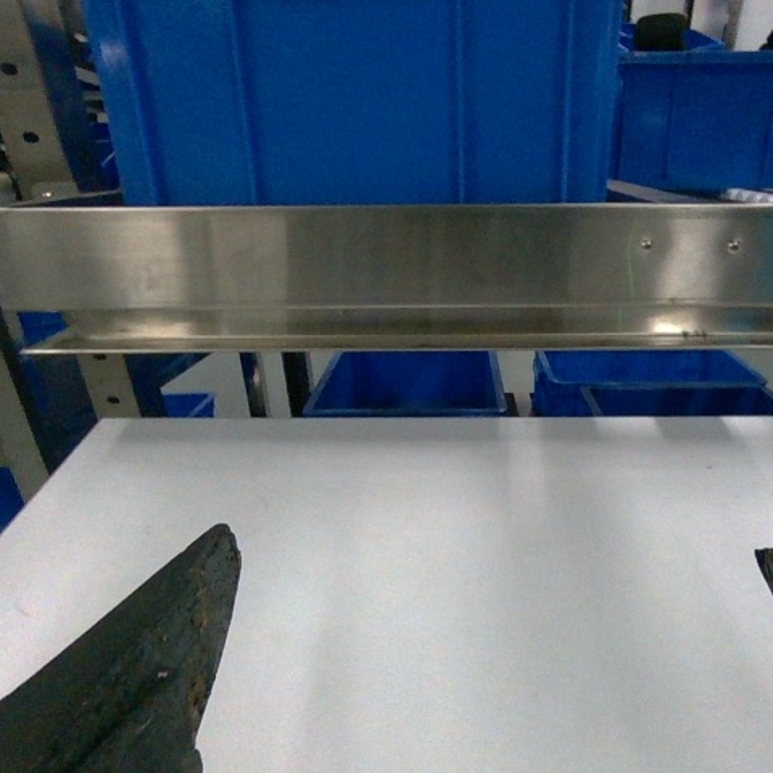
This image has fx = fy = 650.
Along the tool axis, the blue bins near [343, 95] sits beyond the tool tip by 37.3 centimeters.
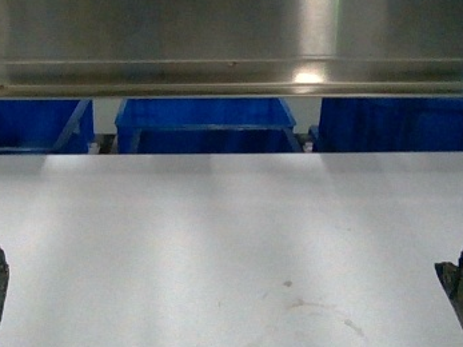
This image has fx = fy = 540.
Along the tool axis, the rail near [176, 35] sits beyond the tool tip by 34.7 centimeters.
